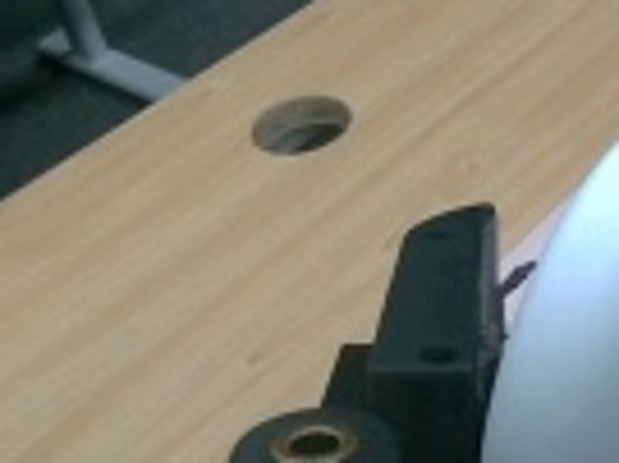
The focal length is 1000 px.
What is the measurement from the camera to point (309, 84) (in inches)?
21.26

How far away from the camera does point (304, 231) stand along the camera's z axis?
448 millimetres

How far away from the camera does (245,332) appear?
40.8 centimetres

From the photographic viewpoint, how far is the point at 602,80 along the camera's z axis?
48.5 centimetres

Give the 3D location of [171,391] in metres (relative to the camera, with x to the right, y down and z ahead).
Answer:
(-0.050, 0.061, 0.393)

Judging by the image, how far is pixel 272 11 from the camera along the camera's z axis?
2.003 meters

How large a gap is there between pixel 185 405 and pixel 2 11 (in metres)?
2.001

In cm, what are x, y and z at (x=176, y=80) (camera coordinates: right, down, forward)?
(-21.2, -25.4, 182.1)

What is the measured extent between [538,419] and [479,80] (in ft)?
1.454

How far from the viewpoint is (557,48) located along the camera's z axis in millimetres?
517

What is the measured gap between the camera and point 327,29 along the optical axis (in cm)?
58.1

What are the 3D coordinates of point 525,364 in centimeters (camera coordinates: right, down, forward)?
(1.8, 1.1, 8.1)

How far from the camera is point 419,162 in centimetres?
46.8

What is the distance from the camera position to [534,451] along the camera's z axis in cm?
8.0

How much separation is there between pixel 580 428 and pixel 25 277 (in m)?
0.414
